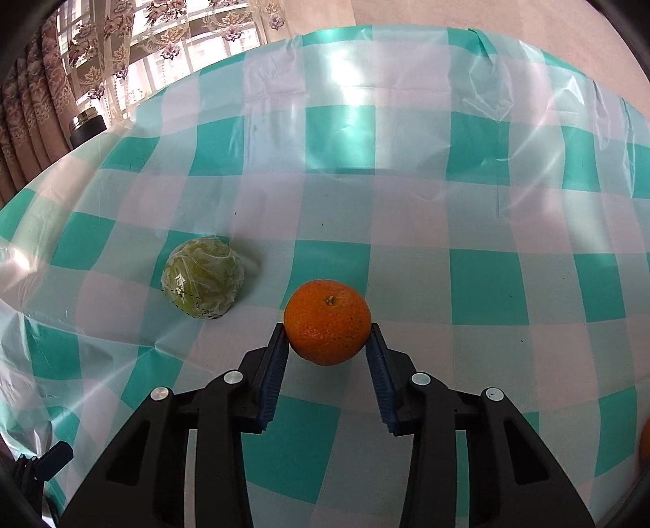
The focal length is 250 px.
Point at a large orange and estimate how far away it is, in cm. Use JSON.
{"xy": [326, 314], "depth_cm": 10.3}
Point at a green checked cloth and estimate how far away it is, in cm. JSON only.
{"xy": [457, 175], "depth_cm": 16.3}
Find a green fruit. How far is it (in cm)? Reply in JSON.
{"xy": [202, 281], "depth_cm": 14.4}
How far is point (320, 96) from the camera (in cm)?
15.9
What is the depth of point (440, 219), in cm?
17.1
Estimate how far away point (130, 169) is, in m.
0.18
